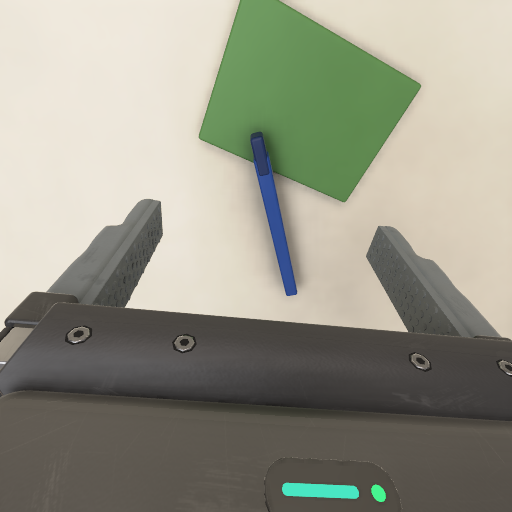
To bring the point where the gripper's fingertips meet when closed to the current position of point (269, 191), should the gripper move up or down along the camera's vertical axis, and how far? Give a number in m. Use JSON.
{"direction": "up", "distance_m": 0.028}

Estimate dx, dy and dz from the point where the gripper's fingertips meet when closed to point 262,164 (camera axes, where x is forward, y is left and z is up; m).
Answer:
(0.025, 0.003, 0.042)

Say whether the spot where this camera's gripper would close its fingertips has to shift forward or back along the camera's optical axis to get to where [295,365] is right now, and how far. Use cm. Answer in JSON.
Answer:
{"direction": "back", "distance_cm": 9.4}

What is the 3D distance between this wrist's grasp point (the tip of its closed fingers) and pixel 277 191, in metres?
0.06

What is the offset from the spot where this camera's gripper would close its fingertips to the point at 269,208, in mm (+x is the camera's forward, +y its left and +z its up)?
(43, -2, 18)

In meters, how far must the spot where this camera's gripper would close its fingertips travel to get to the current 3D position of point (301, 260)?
0.09

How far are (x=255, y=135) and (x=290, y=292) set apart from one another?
5.00 inches

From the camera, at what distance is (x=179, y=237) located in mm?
227

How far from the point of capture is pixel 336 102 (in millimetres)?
170

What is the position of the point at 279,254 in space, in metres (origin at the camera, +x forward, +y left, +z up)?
(0.218, -0.018, 0.001)

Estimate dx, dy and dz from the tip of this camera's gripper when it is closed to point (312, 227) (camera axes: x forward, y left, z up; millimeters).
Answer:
(70, -36, 8)

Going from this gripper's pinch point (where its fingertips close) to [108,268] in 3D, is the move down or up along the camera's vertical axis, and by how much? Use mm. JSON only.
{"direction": "down", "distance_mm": 18}

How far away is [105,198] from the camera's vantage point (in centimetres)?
20.8

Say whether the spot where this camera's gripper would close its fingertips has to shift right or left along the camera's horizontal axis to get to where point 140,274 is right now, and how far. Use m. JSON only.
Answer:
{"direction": "left", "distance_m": 0.056}

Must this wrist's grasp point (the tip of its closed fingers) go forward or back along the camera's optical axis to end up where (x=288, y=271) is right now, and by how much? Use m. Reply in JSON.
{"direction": "forward", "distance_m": 0.076}

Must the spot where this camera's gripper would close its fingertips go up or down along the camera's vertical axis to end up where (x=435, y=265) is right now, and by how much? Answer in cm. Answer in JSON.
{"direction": "down", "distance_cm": 1.8}

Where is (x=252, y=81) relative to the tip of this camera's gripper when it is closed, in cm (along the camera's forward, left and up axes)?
(1.2, 0.9, 8.5)

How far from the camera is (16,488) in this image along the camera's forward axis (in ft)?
0.12
